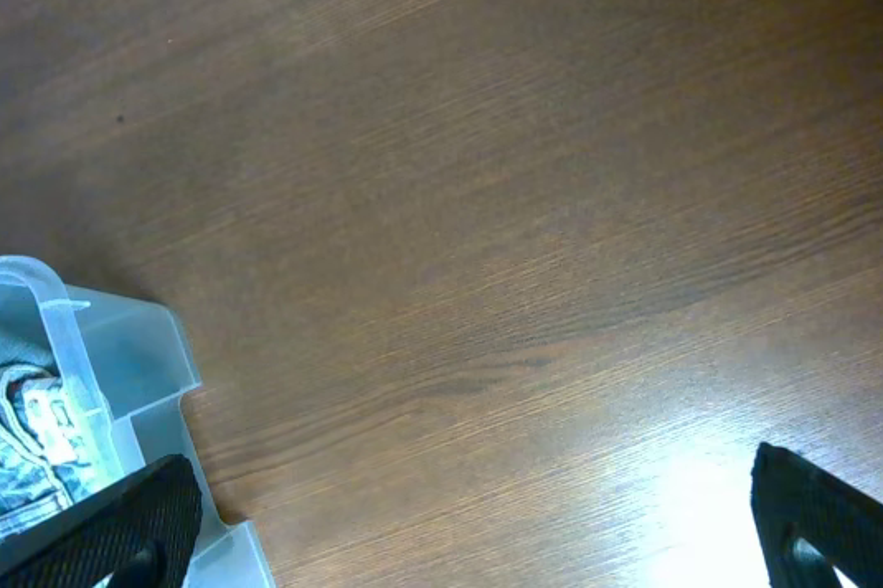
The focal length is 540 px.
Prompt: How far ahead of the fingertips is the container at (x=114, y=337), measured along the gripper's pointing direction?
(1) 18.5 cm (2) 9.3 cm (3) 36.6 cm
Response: (1) 18.5 cm

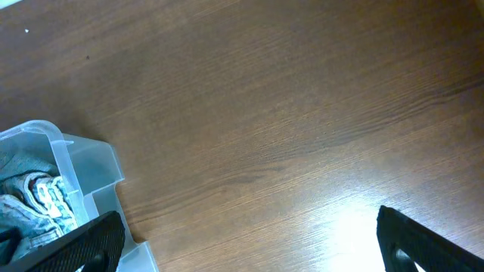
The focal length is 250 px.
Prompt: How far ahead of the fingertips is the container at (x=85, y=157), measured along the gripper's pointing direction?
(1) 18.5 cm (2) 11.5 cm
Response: (1) 18.5 cm

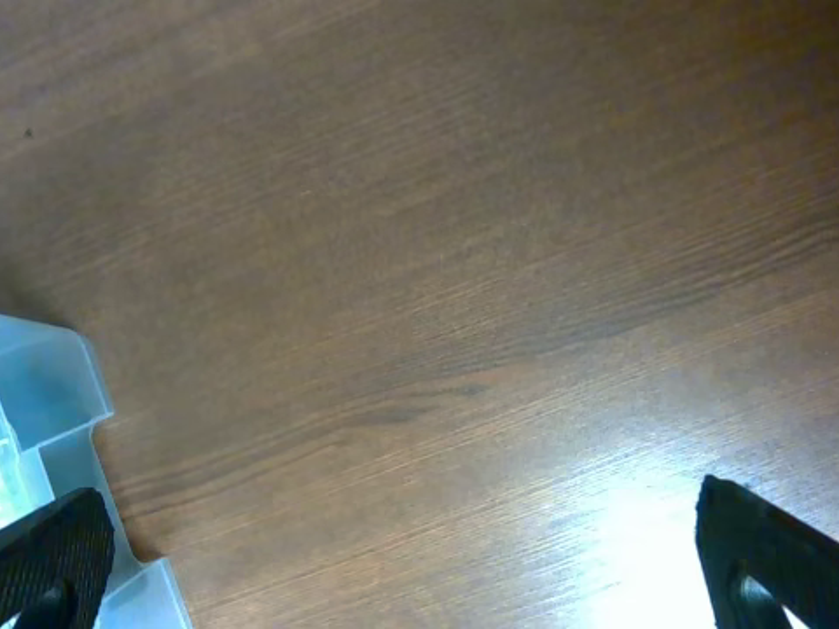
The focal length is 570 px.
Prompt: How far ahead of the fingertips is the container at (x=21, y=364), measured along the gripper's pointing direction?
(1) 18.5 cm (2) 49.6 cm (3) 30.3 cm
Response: (1) 18.5 cm

